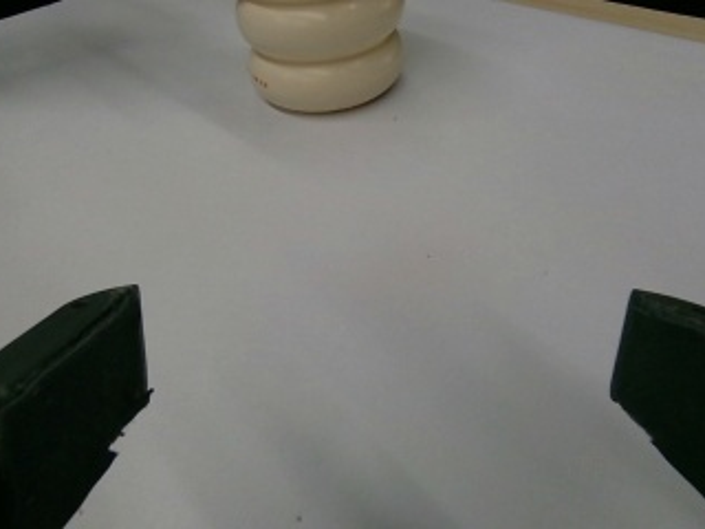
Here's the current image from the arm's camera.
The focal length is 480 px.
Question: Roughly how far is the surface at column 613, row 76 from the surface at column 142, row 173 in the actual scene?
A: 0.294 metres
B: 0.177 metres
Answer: A

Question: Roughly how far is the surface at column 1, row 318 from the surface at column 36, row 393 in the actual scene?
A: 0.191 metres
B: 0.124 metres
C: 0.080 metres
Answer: A

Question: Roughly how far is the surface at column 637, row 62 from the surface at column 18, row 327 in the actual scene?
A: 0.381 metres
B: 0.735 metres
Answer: A

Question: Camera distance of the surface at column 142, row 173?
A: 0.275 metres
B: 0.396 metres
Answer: A

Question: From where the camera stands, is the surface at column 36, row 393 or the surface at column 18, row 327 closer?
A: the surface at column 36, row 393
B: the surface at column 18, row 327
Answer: A

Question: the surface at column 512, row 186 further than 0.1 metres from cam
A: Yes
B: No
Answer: A

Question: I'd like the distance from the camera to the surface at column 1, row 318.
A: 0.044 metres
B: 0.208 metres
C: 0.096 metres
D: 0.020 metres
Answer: B

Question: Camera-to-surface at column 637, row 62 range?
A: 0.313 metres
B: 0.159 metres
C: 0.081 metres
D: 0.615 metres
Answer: A

